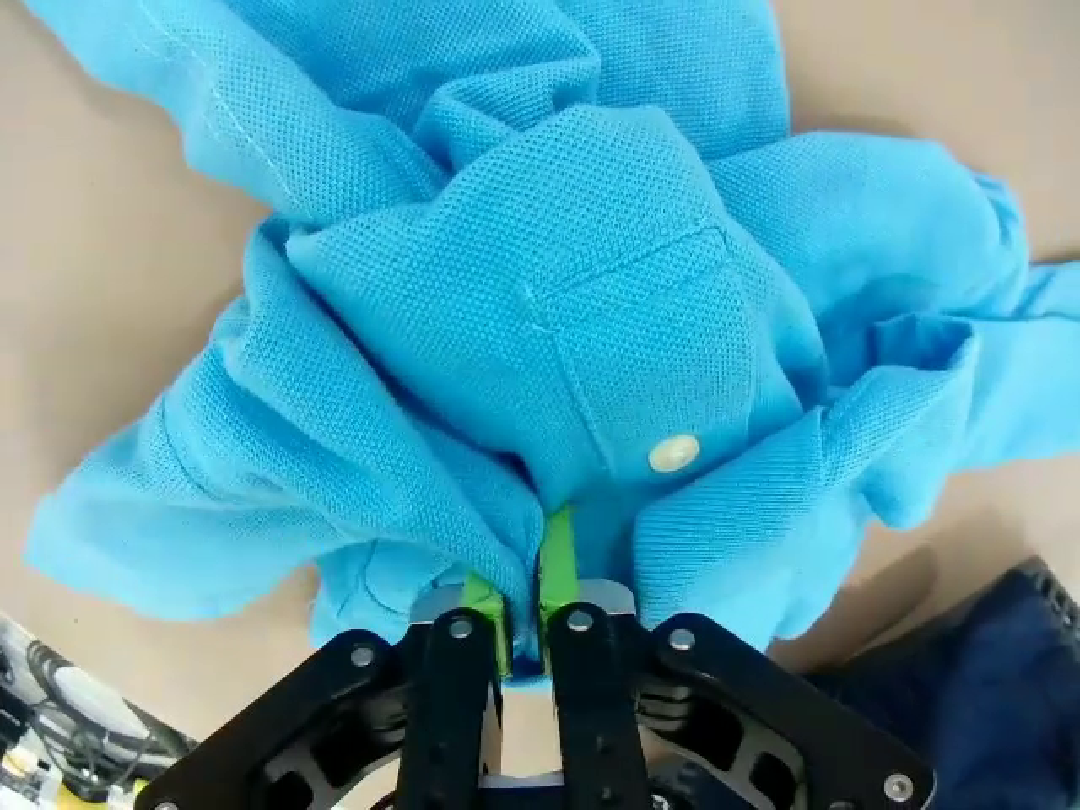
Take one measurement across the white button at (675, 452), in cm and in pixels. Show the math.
Real size ≈ 1.2 cm
Edge pixels: (649, 466), (697, 442)
Apparent size = √((697 − 649)² + (466 − 442)²) = 54 px
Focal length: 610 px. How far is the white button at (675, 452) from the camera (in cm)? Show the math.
Distance = focal length × real size ÷ apparent size = 610 × 1.2 ÷ 54 = 13.6 cm
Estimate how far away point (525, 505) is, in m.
0.129
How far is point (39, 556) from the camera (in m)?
0.152
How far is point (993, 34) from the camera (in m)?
0.112
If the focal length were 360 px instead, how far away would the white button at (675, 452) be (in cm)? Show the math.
Distance = focal length × real size ÷ apparent size = 360 × 1.2 ÷ 54 = 8.0 cm
